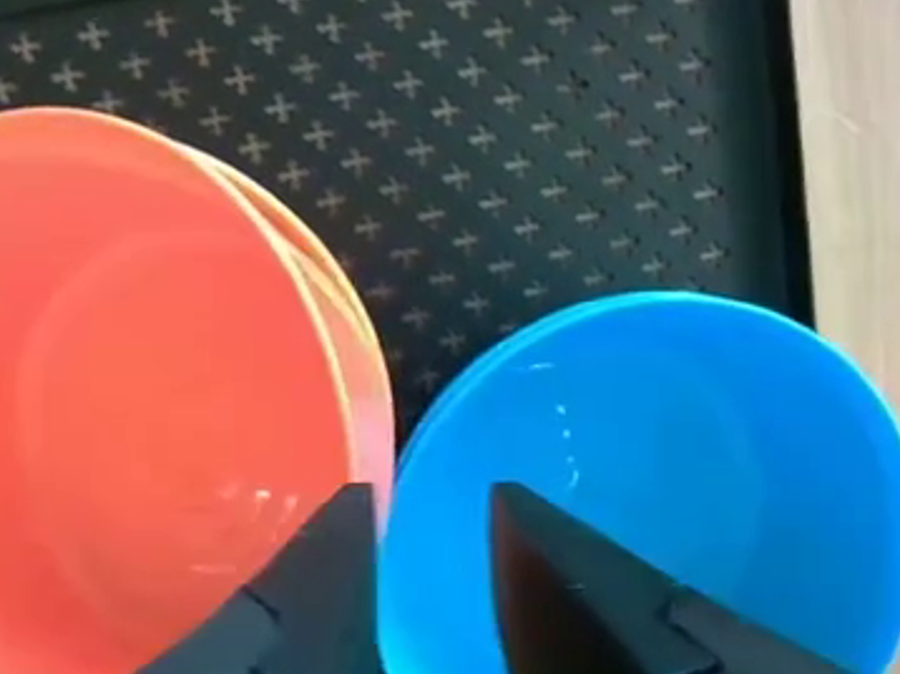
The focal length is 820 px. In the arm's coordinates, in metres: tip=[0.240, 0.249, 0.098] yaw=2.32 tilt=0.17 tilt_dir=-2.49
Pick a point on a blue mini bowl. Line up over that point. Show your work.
Blue mini bowl: pixel (654, 519)
Going straight down, the gripper lands at: (408, 381)
Offset right in the picture ≈ 0.067 m
Offset up in the picture ≈ -0.038 m
Picture right, in the arm's axes = (cos(yaw), sin(yaw)) = (cos(2.32), sin(2.32)) = (-0.681, 0.732)
Picture up, in the arm's axes = (-sin(yaw), cos(yaw)) = (-0.732, -0.681)
Move = offset right × picture right + offset up × picture up = 0.067 × (-0.681, 0.732) + (-0.038) × (-0.732, -0.681) = (-0.018, 0.075) m
New position = tip + move = (0.240, 0.249) + (-0.018, 0.075) = (0.222, 0.324) m
Length of the move = √((-0.018)² + 0.075²) = 0.077 m
Lined up already (within 0.02 m)? 0.077 ≥ 0.02, so no
